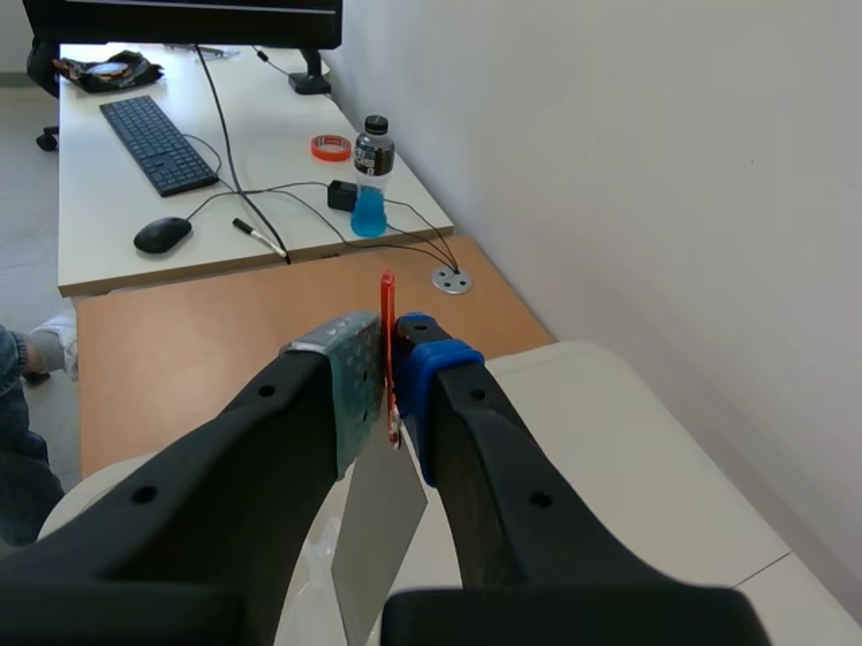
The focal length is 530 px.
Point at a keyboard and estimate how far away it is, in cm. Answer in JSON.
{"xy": [151, 140], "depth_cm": 110.2}
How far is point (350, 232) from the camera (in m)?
1.010
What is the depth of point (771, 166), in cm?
53.3
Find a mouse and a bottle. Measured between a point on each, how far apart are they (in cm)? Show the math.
Mouse: at (163, 234), depth ≈ 88.9 cm
Bottle: at (372, 176), depth ≈ 93.1 cm
Difference in the image plane ≈ 36.6 cm
Depth difference = 93.1 − 88.9 = 4.2 cm
Total distance = √(difference in the image plane² + depth difference²) = √(36.6² + 4.2²) = 36.8 cm
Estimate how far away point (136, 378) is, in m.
0.721
